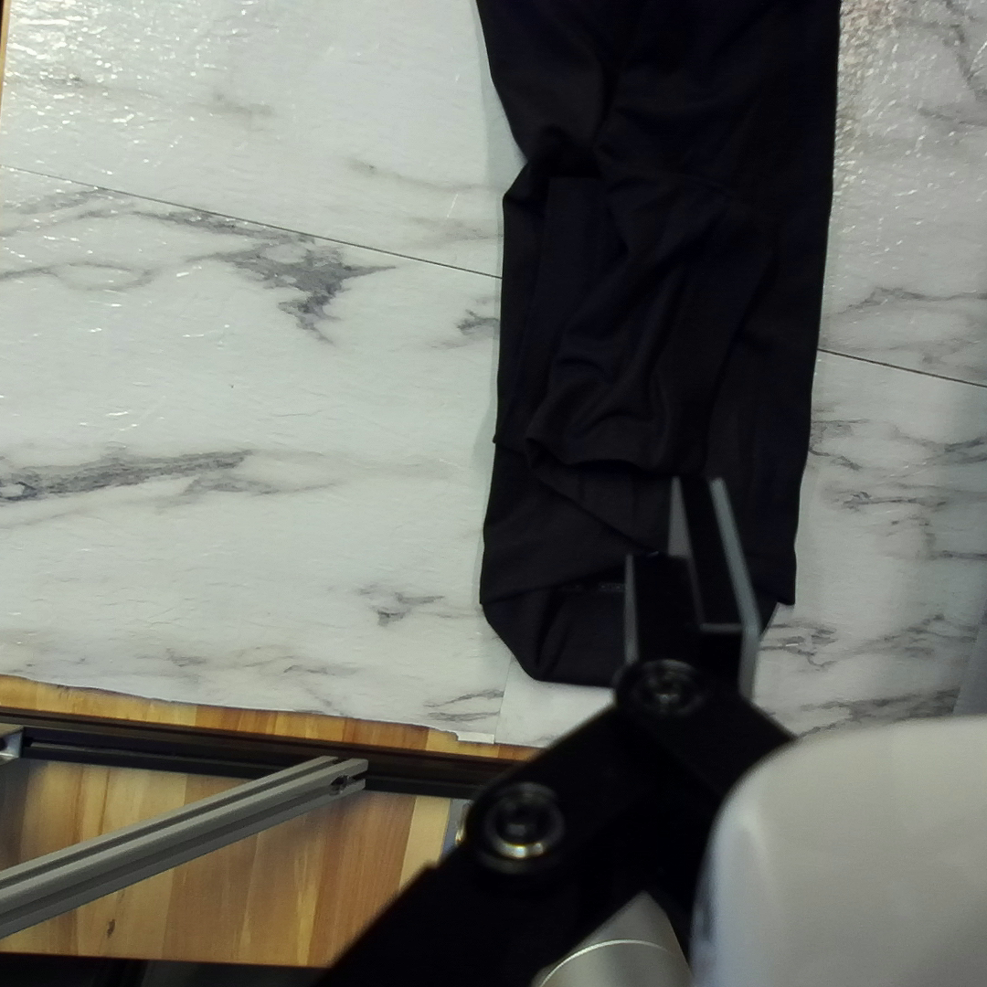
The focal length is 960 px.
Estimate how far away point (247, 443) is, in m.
0.53
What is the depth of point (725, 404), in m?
0.54
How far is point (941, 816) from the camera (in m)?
0.07
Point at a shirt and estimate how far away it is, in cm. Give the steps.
Pixel: (683, 313)
Opposite edges: (500, 342), (817, 342)
Size in the image = 817 - 500 = 317 px
Real size: about 18.5 cm
Distance = focal length * real size / size in the image = 960 * 18.5 / 317 = 56.0 cm
